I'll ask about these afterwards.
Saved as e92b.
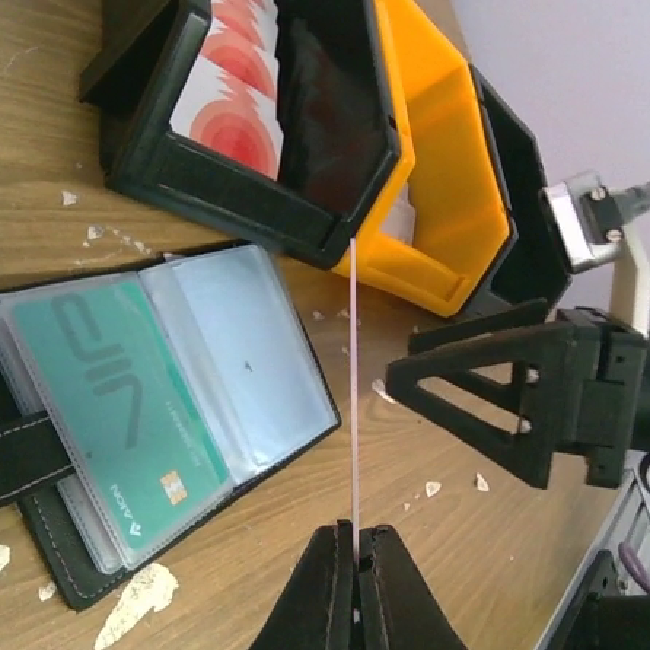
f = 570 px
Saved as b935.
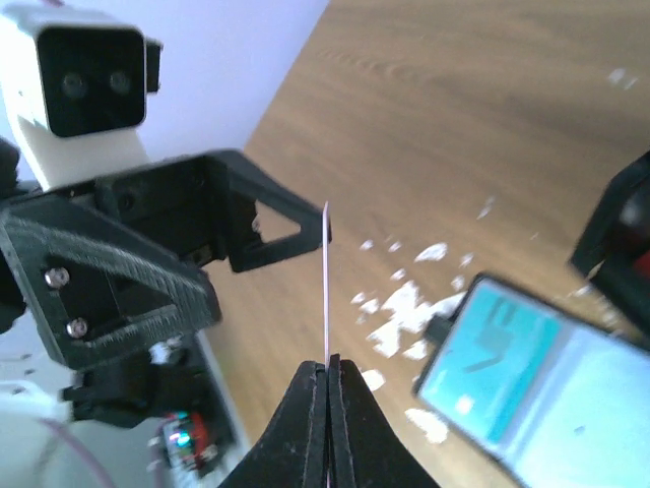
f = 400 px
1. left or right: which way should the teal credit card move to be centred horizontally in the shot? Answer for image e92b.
right
